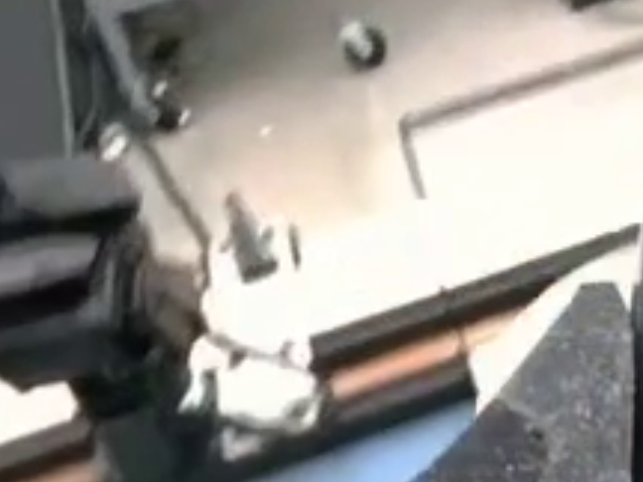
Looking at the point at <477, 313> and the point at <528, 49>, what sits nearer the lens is the point at <477, 313>.
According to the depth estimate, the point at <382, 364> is 53cm from the camera.
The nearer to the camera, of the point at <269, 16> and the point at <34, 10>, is the point at <34, 10>.
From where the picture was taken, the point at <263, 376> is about 53cm away.
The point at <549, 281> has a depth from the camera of 54cm.
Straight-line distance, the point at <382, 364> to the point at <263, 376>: 6cm.
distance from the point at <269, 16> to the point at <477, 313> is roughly 272cm
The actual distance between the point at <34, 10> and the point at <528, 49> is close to 221cm.
